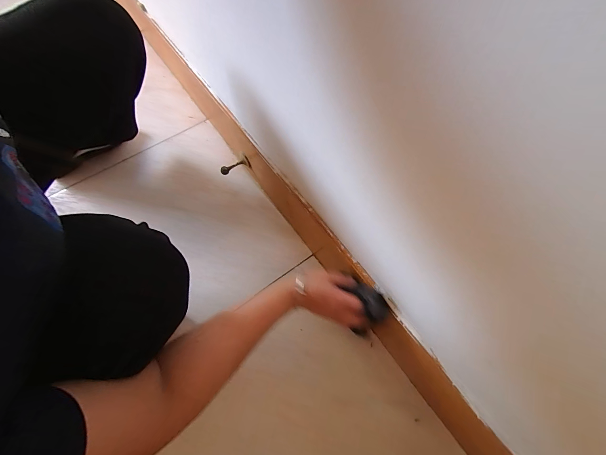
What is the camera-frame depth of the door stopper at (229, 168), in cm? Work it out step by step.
Edges: (220, 170), (249, 161)
True size across the line of sight ≈ 7.2 cm
Size in pixels = √((249 − 220)² + (170 − 161)²) = 30 px
Focal length ≈ 270 px
Depth = focal length × true size / size in pixels = 270 × 7.2 / 30 = 64.8 cm
